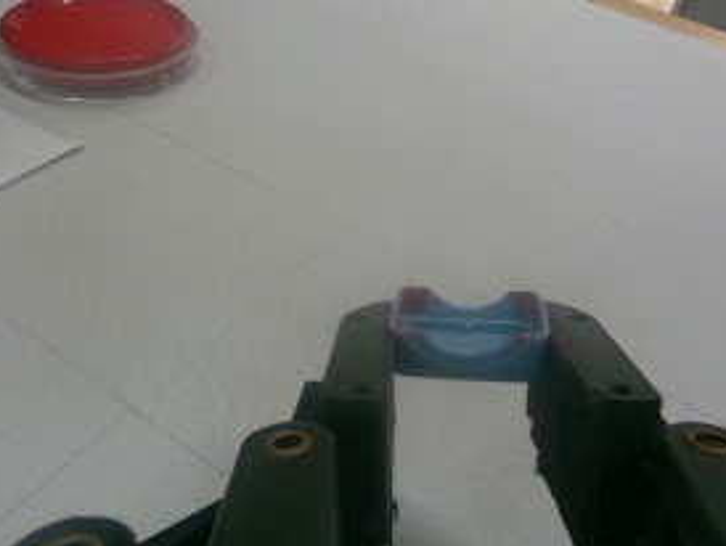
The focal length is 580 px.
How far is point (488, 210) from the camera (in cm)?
21.9
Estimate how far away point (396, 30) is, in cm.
31.4
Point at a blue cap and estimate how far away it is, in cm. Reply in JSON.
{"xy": [467, 340], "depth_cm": 8.0}
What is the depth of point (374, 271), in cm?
19.0
